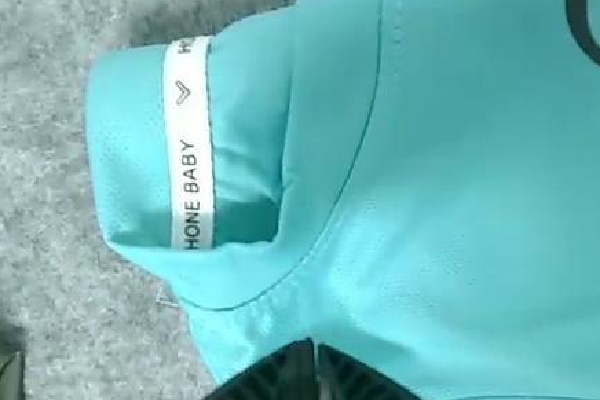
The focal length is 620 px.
- Distance, the teal cloth @ x=533, y=224 to the white label strip @ x=189, y=142? Reply in plain English.
- Approximately 86 mm.
- So how far away from us is the teal cloth @ x=533, y=224 in this picture? Reply in plain English.
- 155 mm from the camera.
- What is the true length of the white label strip @ x=189, y=142, not its size in pixels? Reply in plain English.
- close to 49 mm
- Quick one: depth of the white label strip @ x=189, y=142? Reply in plain English.
- It's roughly 144 mm from the lens.
